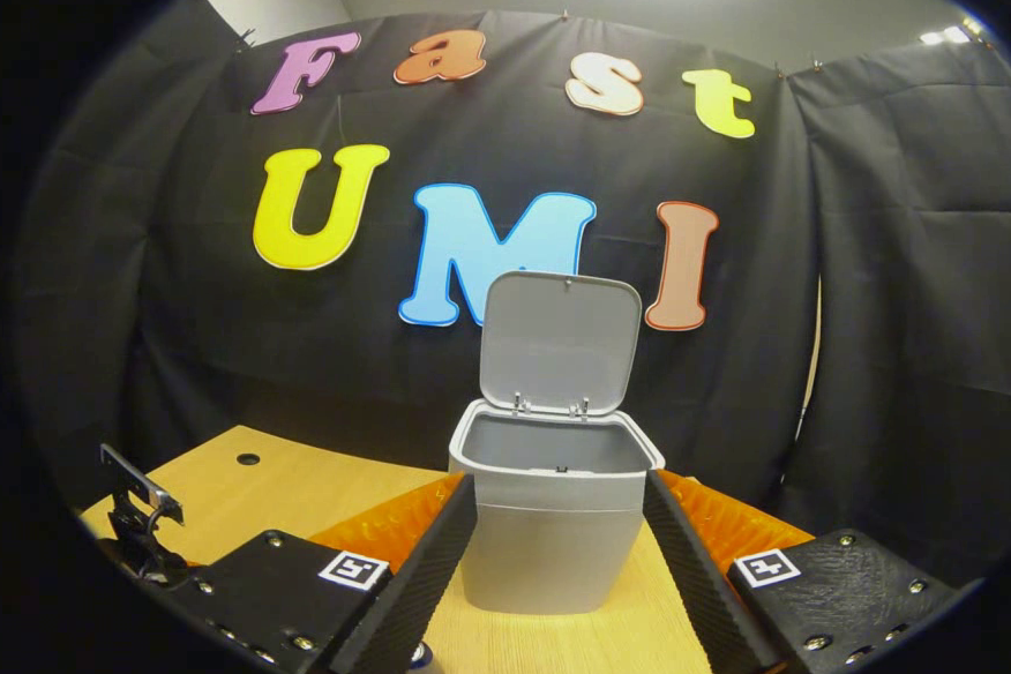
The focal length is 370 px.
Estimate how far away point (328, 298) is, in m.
0.608
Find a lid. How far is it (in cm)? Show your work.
Location: (559, 342)
Endpoints: (483, 334), (634, 352)
Apparent size = sqrt((634 - 483)**2 + (352 - 334)**2) = 152 px
Real size ~ 18.4 cm
Distance from the camera = focal length * real size / apparent size = 370 * 18.4 / 152 = 44.8 cm
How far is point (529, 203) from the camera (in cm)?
65.1
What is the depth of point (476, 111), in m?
0.624
